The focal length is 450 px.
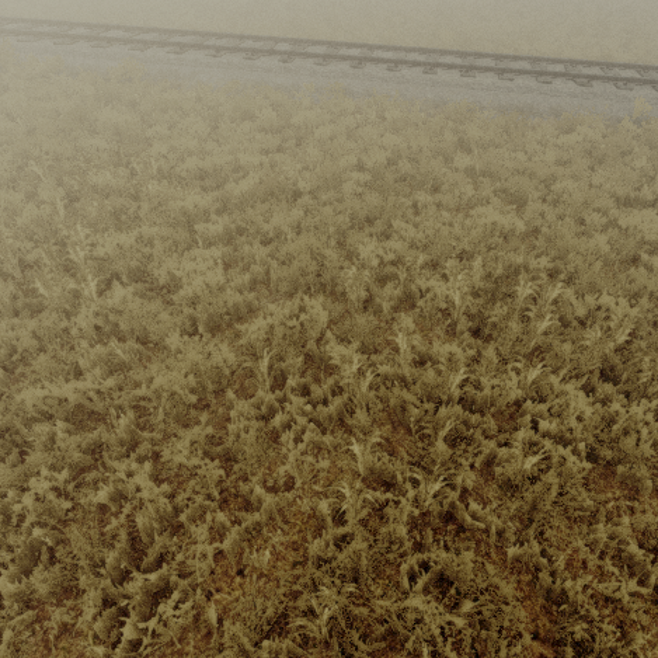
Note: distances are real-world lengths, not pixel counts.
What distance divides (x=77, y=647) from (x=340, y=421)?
2785mm

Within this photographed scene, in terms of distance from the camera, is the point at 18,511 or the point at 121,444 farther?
the point at 121,444

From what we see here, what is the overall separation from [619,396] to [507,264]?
255cm

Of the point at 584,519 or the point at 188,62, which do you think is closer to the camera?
the point at 584,519

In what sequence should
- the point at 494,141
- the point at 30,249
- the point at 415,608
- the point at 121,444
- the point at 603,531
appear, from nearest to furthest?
the point at 415,608, the point at 603,531, the point at 121,444, the point at 30,249, the point at 494,141

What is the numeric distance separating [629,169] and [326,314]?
743 cm

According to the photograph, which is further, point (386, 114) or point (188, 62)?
point (188, 62)

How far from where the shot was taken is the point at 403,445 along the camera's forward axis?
16.3 feet

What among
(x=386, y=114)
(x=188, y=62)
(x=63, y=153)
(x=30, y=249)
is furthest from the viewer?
(x=188, y=62)

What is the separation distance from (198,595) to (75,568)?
3.43 feet

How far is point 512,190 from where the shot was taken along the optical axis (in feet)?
26.3

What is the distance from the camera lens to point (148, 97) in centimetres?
1099

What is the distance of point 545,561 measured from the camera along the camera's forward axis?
3816 mm

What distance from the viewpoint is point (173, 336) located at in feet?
18.2

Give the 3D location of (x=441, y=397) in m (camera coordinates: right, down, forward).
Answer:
(1.26, 0.75, 4.98)

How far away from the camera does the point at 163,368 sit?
4835 mm

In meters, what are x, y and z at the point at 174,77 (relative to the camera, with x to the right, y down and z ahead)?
(-4.30, -7.09, 12.50)

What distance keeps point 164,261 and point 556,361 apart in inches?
215

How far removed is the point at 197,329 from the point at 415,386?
3.07 metres

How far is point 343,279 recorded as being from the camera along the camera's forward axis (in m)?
5.95

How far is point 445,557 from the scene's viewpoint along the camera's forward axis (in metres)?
3.81

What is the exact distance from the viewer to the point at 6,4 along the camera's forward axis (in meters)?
18.8

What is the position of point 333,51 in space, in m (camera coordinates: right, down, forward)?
(0.14, -8.85, 13.53)
